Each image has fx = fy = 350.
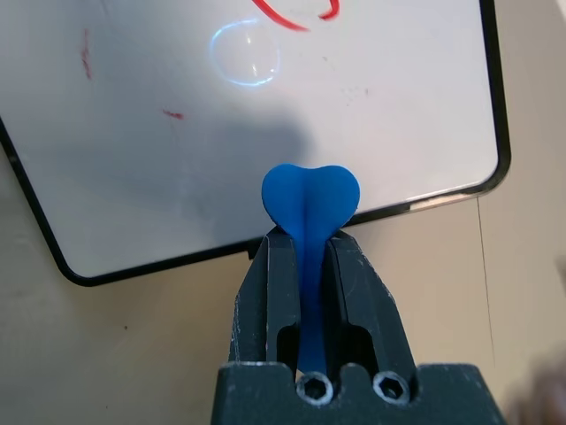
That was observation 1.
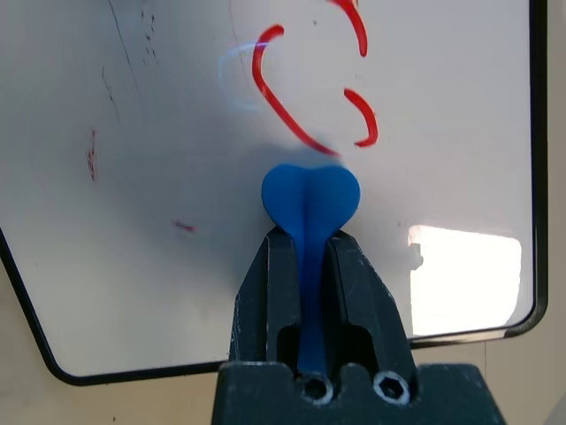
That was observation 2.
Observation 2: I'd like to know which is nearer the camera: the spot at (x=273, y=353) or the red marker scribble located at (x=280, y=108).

the spot at (x=273, y=353)

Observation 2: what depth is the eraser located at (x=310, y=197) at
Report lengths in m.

roughly 0.113 m

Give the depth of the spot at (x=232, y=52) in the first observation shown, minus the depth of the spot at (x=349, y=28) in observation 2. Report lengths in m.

0.023 m

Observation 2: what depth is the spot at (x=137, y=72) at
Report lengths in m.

roughly 0.121 m

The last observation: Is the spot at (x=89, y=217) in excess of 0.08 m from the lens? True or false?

true

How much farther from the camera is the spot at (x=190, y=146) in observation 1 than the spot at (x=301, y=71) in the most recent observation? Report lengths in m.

0.030 m

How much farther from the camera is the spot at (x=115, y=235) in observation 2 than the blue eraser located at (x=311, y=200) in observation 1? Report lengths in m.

0.026 m

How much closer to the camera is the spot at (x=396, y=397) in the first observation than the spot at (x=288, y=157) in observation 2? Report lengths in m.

0.066 m

